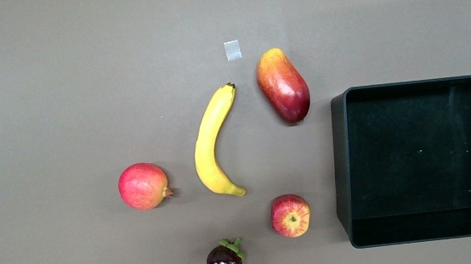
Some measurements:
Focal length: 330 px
gripper aperture needed for the oblong red-yellow mango-like fruit near (282, 86) (cm)?
Answer:
about 6.0 cm
Along the viewing direction, how far away is the black open-top box (cm)?
Answer:
about 49.6 cm
How far off is the dark purple round fruit near (225, 261) from the oblong red-yellow mango-like fruit near (282, 86) (cm)?
Answer:
about 29.8 cm
width of the round red fruit near (143, 186) (cm)?
Answer:
about 7.8 cm
